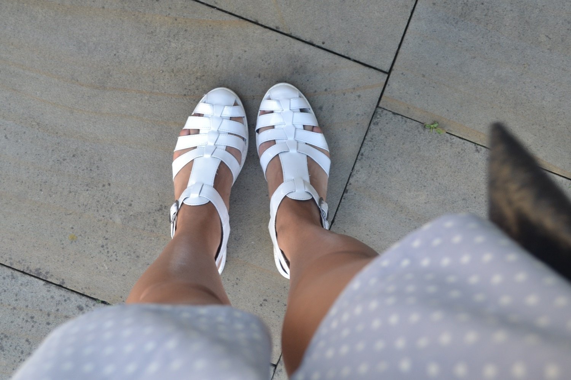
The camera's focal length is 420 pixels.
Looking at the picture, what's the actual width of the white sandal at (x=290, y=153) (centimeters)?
8.5 cm
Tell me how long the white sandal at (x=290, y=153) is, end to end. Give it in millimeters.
245 mm
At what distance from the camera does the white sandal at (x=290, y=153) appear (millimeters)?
543 mm
